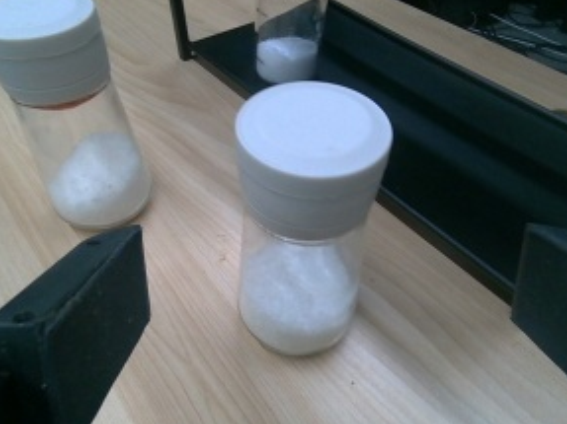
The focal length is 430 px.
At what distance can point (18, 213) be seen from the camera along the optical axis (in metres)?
0.298

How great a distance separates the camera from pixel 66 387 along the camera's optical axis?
0.203 ft

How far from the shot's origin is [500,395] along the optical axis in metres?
0.220

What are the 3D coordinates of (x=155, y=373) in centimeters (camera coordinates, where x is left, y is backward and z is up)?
(6.7, -22.6, -8.5)

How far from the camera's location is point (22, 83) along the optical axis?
0.202 metres

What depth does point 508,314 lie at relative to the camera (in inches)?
9.93

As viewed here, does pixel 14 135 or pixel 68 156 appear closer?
pixel 68 156

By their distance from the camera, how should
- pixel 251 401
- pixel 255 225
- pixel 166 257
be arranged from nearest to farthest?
pixel 255 225
pixel 251 401
pixel 166 257

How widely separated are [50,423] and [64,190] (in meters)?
0.225

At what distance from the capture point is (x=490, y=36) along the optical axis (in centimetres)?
191.9

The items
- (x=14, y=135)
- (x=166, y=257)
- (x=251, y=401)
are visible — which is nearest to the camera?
(x=251, y=401)

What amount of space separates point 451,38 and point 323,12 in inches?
8.66

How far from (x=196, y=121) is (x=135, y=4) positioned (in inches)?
9.97

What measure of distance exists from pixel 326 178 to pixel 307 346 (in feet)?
0.377

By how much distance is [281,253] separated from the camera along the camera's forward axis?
0.574 ft

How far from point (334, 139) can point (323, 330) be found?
10.6 centimetres

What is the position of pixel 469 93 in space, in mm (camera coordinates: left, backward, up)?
(-173, -397, 110)

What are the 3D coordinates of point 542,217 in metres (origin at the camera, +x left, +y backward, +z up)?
(-0.178, -0.292, -0.004)

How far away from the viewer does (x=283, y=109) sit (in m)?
0.158

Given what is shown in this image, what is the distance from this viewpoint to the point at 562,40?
1.948 m

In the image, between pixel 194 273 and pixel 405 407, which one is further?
pixel 194 273

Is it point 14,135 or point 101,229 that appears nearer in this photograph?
point 101,229

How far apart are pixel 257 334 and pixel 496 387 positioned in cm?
12.8
